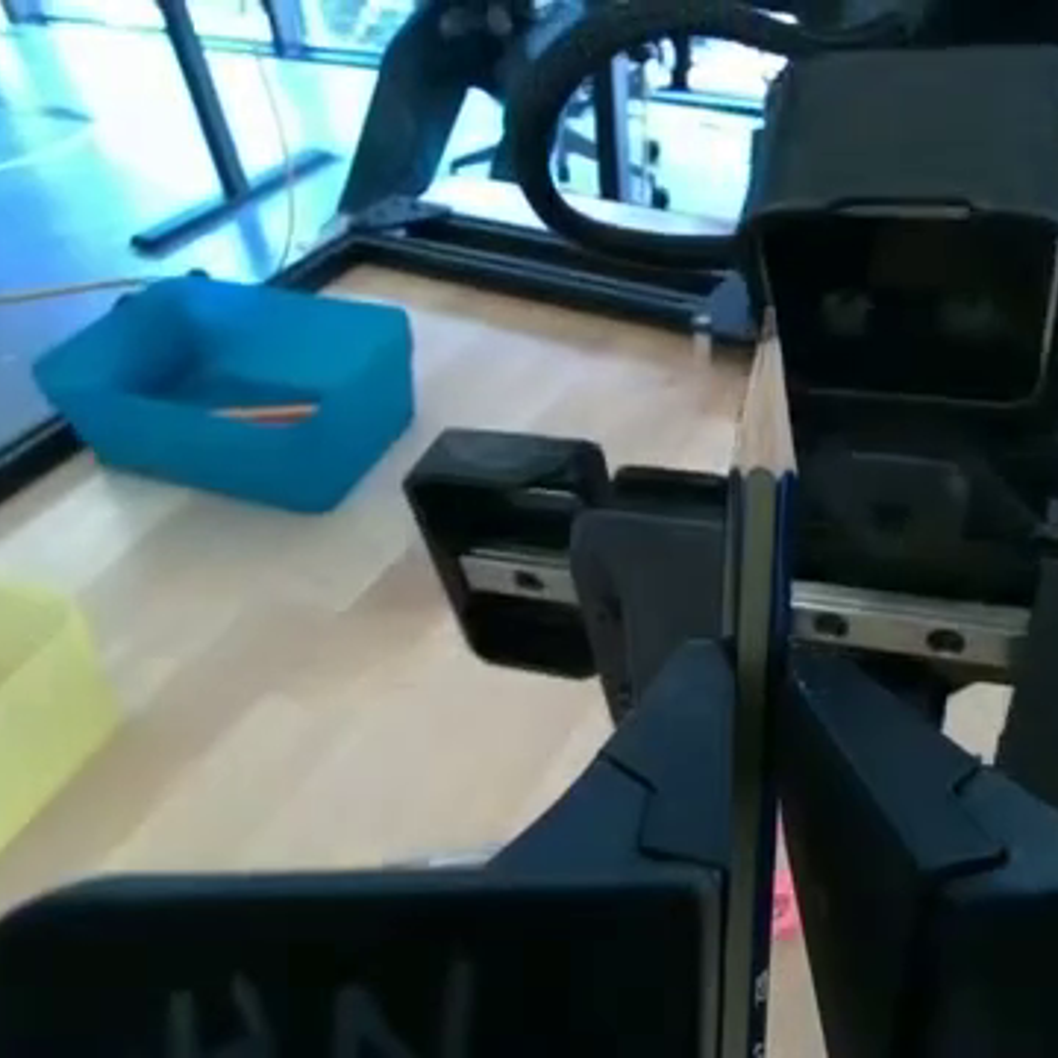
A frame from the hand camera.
The estimated width of the teal bin is 21.3 centimeters.
